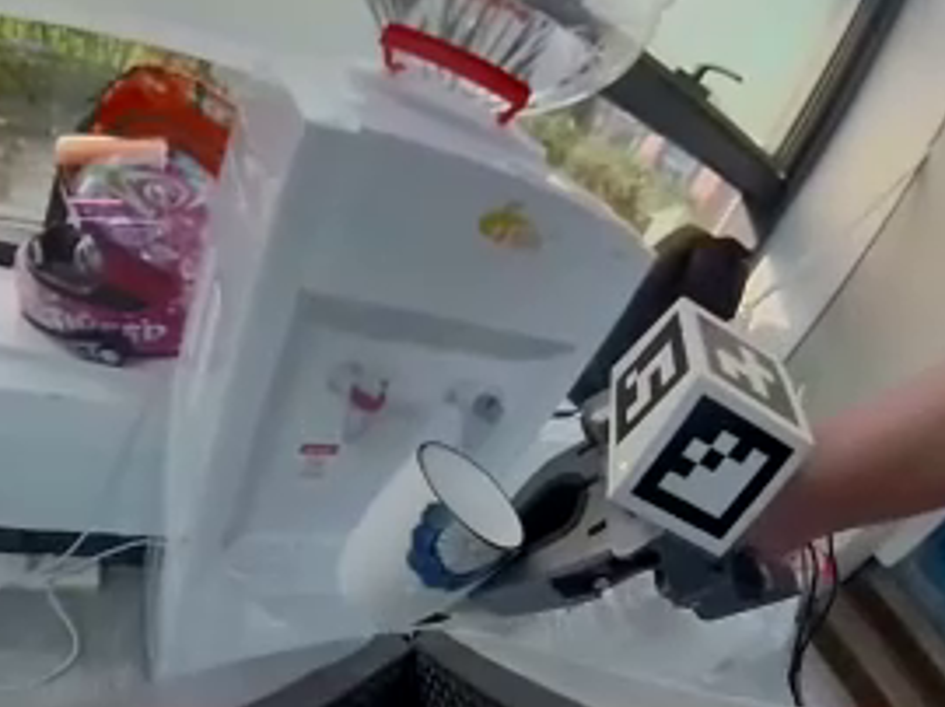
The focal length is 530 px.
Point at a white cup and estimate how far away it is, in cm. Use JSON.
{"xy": [442, 526], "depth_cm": 24.9}
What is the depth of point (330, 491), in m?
0.487
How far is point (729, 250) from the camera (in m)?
1.057
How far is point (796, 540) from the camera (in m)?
0.222
